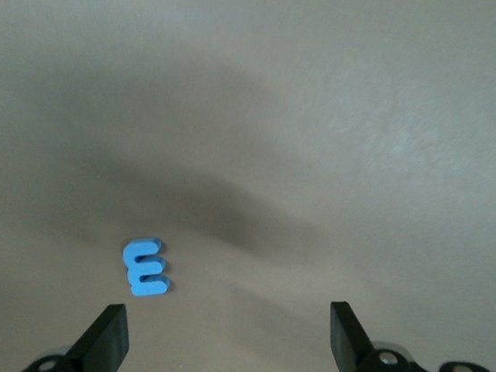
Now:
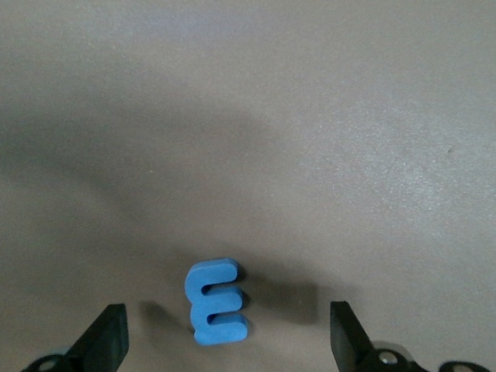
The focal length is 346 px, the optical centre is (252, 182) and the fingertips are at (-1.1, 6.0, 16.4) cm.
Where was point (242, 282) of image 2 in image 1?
[163, 253]
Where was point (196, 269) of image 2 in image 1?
[131, 245]
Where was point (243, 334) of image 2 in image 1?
[164, 289]
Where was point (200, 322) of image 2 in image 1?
[134, 281]
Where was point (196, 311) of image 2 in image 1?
[131, 273]
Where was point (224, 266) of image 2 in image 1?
[150, 244]
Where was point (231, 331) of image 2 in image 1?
[156, 287]
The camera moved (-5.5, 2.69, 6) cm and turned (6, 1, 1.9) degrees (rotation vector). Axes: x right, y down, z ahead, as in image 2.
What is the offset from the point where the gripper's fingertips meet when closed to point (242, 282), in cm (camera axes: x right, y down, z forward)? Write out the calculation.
Match in image 1: (163, 253)
Lens distortion: small
Without the rotation = (163, 253) rotated by (-6, -1, -1.9) degrees = (157, 295)
Shift in x = 157 − 242 = -85 px
Pixels from centre = 157 − 252 = -95 px
Depth = (focal length × move right − pixels from centre × move ahead) ÷ shift = (346 × (-5.5) − (-95) × 6) ÷ (-85) = (-1903 − (-570)) ÷ (-85) = -1333 ÷ (-85) = 15.7 cm
Right of the camera = (x − centre x) × depth ÷ focal length = (242 − 252) × 15.7 ÷ 346 = -0.5 cm
Down from the camera = (y − centre y) × depth ÷ focal length = (282 − 182) × 15.7 ÷ 346 = 4.5 cm
From the fingertips = (right, down, depth) − fingertips = (-0.5, 4.5, 15.7) − (-1.1, 6.0, 16.4) = (0.6, -1.5, -0.7) cm
Between the fingers? maybe
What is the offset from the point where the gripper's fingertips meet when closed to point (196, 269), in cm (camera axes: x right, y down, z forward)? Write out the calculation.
Match in image 1: (131, 245)
Lens distortion: small
Without the rotation = (131, 245) rotated by (-6, -1, -1.9) degrees = (124, 288)
Shift in x = 124 − 196 = -72 px
Pixels from centre = 124 − 252 = -128 px
Depth = (focal length × move right − pixels from centre × move ahead) ÷ shift = (346 × (-5.5) − (-128) × 6) ÷ (-72) = (-1903 − (-768)) ÷ (-72) = -1135 ÷ (-72) = 15.8 cm
Right of the camera = (x − centre x) × depth ÷ focal length = (196 − 252) × 15.8 ÷ 346 = -2.6 cm
Down from the camera = (y − centre y) × depth ÷ focal length = (269 − 182) × 15.8 ÷ 346 = 4.0 cm
From the fingertips = (right, down, depth) − fingertips = (-2.6, 4.0, 15.8) − (-1.1, 6.0, 16.4) = (-1.5, -2.0, -0.6) cm
Between the fingers? no
